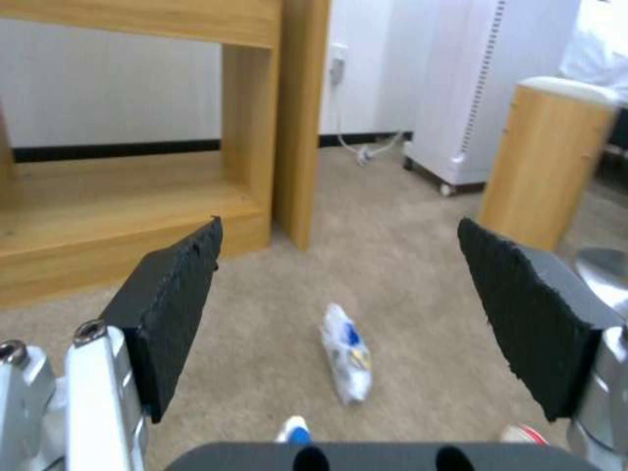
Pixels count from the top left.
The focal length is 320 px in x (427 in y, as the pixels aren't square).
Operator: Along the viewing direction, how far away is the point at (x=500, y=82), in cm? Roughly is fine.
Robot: about 119 centimetres
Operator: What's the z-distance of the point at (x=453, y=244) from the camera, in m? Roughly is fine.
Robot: about 1.14 metres
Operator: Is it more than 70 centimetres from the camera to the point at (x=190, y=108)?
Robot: yep
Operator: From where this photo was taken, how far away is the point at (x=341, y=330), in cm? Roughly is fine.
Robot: about 64 centimetres
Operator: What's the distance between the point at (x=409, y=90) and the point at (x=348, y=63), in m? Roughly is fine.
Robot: about 0.43 metres
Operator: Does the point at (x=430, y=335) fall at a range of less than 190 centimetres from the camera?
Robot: yep
